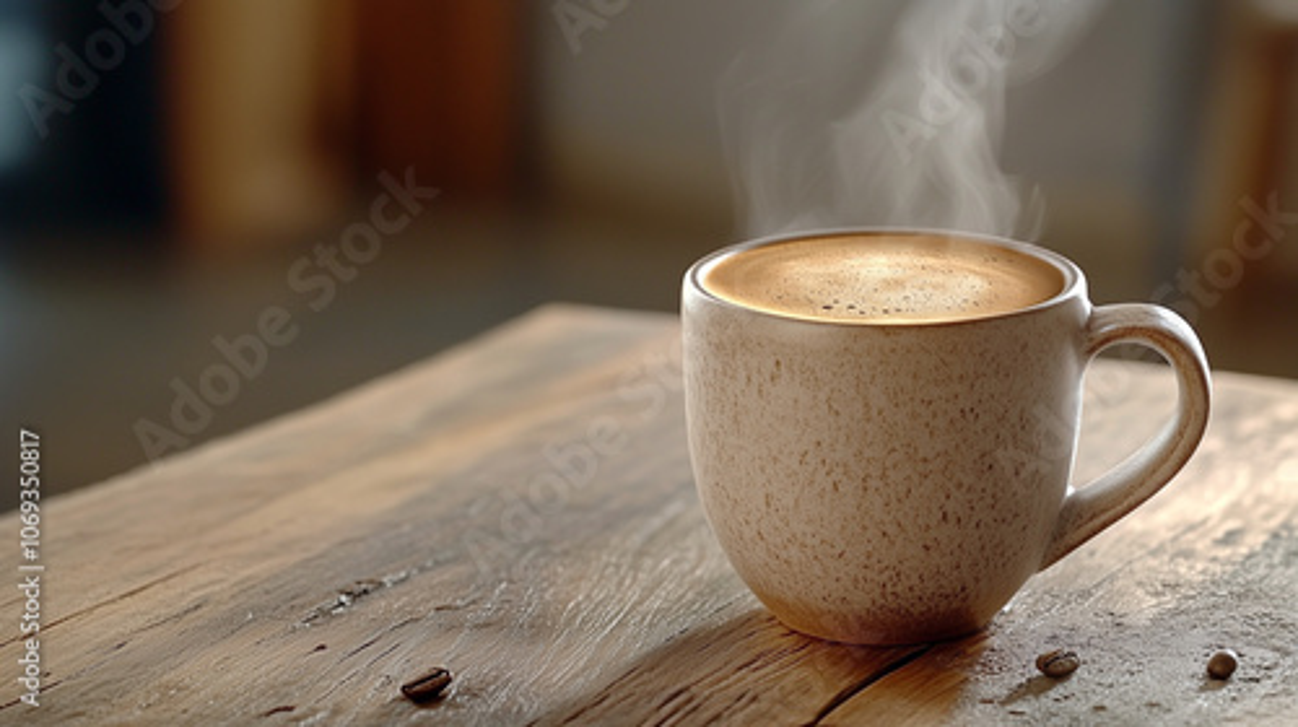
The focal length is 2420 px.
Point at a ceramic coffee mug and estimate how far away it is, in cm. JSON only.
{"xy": [907, 424], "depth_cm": 52.5}
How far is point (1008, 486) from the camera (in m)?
0.54
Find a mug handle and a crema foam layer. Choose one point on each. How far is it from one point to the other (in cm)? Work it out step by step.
Mug handle: at (1153, 453), depth ≈ 55.8 cm
Crema foam layer: at (883, 279), depth ≈ 57.0 cm
Gap in the image plane ≈ 7.3 cm
Depth gap = 57.0 − 55.8 = 1.2 cm
Straight-line distance = √(gap in the image plane² + depth gap²) = √(7.3² + 1.2²) = 7.4 cm
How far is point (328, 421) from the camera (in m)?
0.72
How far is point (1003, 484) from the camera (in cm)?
53.5
